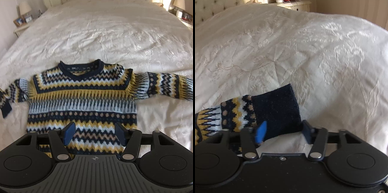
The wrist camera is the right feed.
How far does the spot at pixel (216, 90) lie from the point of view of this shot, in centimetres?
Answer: 24.5 centimetres.
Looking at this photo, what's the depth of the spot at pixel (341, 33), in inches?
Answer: 6.4 inches.
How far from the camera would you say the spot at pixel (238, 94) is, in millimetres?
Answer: 173 millimetres.
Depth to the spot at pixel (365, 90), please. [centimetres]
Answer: 11.4 centimetres.
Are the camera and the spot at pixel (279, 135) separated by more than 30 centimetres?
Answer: No.
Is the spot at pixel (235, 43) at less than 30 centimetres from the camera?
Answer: No.
